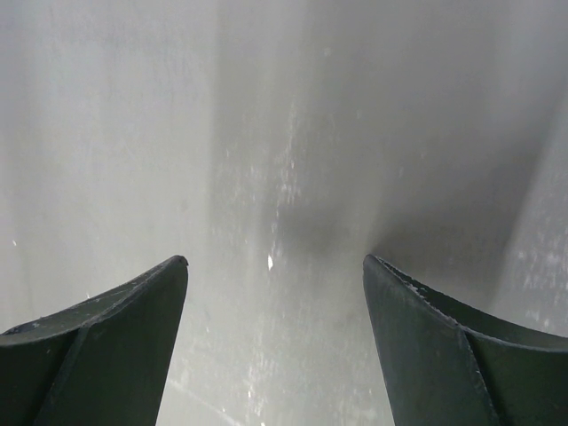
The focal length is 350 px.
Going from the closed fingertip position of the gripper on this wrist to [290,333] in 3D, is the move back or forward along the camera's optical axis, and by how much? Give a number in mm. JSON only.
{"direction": "forward", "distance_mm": 32}

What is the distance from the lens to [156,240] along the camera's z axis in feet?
0.708

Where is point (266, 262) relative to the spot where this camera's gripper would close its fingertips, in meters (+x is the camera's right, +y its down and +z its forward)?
(-0.005, 0.003, 0.029)

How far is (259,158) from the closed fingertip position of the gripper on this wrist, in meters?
0.051

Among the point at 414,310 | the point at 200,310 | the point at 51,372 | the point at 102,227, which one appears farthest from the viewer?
the point at 102,227

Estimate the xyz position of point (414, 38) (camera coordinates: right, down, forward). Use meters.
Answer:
(0.047, -0.064, 0.123)

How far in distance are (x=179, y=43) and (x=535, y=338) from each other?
18.4 centimetres

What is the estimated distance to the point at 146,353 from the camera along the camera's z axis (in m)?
0.103

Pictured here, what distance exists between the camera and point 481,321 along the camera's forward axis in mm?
80

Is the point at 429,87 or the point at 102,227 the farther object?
the point at 102,227

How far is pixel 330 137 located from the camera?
147 mm

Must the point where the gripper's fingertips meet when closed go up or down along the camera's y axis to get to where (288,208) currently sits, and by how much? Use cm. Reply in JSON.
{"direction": "up", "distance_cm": 2.4}

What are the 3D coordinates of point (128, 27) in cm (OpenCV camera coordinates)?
(-8.5, -10.3, 18.8)

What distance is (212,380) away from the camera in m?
0.221

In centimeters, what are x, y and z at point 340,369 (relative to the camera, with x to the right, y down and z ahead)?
(2.8, 7.6, 17.1)

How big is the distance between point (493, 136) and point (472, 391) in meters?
0.088

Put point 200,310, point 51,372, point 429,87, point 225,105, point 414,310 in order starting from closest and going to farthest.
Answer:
point 51,372 < point 414,310 < point 429,87 < point 225,105 < point 200,310

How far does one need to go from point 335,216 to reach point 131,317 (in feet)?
0.304

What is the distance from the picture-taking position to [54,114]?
9.41 inches

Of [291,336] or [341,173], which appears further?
[291,336]

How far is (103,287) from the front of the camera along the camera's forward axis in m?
0.257

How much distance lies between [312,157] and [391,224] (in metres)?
0.044

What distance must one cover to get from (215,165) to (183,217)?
0.133 ft

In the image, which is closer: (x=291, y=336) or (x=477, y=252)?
(x=477, y=252)

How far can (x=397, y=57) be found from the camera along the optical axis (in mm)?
127

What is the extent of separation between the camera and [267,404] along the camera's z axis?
201 mm

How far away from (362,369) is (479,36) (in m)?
0.145
